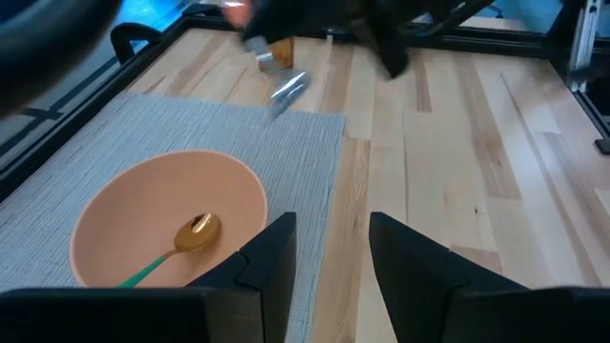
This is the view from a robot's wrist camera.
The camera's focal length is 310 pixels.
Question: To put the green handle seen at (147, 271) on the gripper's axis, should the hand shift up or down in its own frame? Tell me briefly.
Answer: Move the gripper down.

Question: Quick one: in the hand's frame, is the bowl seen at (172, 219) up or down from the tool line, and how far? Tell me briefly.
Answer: The gripper should go 8.5 centimetres down.

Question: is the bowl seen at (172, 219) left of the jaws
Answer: yes

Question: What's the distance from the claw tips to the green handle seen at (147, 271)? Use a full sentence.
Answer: From the end effector fingertips to the green handle seen at (147, 271) it is 18.4 centimetres.

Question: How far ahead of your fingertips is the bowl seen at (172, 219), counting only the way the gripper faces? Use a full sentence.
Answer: Counting only the direction the gripper points, the bowl seen at (172, 219) is ahead of the jaw tips by 16.3 centimetres.

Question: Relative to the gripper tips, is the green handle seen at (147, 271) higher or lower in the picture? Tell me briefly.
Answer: In the picture, the green handle seen at (147, 271) appears lower than the gripper tips.

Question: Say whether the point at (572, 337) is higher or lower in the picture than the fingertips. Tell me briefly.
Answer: In the picture, the point at (572, 337) appears lower than the fingertips.

